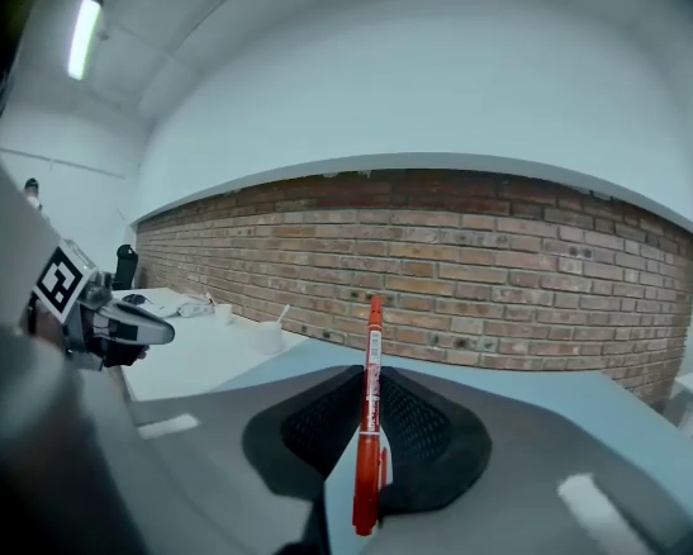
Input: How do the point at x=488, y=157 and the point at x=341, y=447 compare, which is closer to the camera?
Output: The point at x=341, y=447, I think.
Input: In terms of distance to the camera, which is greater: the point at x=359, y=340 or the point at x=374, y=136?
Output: The point at x=359, y=340 is farther.
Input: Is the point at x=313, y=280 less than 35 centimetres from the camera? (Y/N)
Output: N.
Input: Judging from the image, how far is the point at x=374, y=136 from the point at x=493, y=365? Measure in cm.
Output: approx 83.5 centimetres
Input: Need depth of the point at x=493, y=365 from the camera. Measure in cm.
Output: The depth is 48.7 centimetres.
